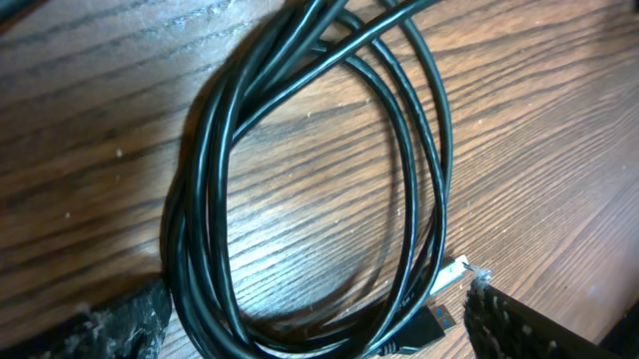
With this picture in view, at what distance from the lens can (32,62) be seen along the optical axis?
69mm

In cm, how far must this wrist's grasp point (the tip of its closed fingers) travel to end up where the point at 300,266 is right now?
2.5

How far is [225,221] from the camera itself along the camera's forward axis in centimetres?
9.3

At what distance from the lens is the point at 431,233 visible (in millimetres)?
146

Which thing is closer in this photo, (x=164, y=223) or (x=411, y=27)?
(x=164, y=223)

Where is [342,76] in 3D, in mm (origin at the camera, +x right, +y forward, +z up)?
(7, 108, 35)

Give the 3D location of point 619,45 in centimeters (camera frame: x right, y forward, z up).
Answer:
(18.7, 20.1, 8.5)

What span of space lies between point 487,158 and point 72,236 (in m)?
0.169

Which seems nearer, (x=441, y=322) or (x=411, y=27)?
(x=411, y=27)

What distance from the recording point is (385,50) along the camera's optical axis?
110 millimetres

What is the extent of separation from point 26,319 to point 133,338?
27mm

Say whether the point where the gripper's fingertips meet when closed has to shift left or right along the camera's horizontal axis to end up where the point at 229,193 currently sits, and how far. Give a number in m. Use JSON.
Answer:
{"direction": "left", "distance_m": 0.027}

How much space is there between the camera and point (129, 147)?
8.2cm

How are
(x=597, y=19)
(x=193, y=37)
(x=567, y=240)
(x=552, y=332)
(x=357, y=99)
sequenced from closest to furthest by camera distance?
(x=552, y=332)
(x=193, y=37)
(x=357, y=99)
(x=597, y=19)
(x=567, y=240)

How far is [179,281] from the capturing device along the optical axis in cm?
9.3

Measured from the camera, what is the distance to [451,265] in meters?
0.165

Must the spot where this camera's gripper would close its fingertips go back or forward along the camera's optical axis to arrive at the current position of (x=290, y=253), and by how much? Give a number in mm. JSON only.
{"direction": "forward", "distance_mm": 21}

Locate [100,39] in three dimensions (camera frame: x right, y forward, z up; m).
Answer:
(-0.051, 0.074, 0.033)

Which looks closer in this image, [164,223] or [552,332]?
[552,332]

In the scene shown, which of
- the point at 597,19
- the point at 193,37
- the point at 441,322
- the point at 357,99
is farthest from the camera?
the point at 597,19

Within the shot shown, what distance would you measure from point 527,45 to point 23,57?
0.618 ft

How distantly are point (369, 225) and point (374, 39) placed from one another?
0.230ft

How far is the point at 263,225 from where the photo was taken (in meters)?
0.108

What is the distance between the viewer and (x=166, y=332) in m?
0.100

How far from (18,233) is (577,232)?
0.317 metres

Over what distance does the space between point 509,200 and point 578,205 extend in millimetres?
95

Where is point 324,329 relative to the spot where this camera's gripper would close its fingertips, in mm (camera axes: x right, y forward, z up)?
(3, 39, -28)
